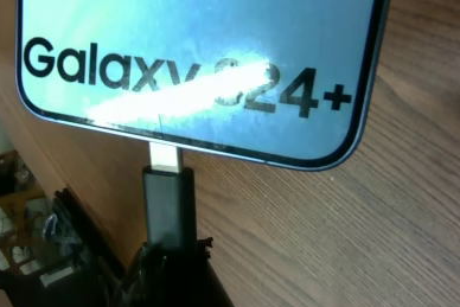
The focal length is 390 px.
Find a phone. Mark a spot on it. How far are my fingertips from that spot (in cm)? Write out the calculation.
Where the fingertips would meet: pixel (180, 267), depth: about 9.5 cm
Phone: pixel (202, 17), depth: about 7.2 cm
Ahead = object depth - fingertip depth = 7.2 - 9.5 = -2.3 cm
Right of the fingertips: about 0.4 cm
Down from the fingertips: about -5.5 cm
Straight-line distance = sqrt(ahead^2 + right^2 + down^2) = sqrt((-2.3)^2 + 0.4^2 + (-5.5)^2) = 6.0 cm
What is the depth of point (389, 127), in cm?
24.4
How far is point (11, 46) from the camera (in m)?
0.642
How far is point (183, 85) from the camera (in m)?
0.075
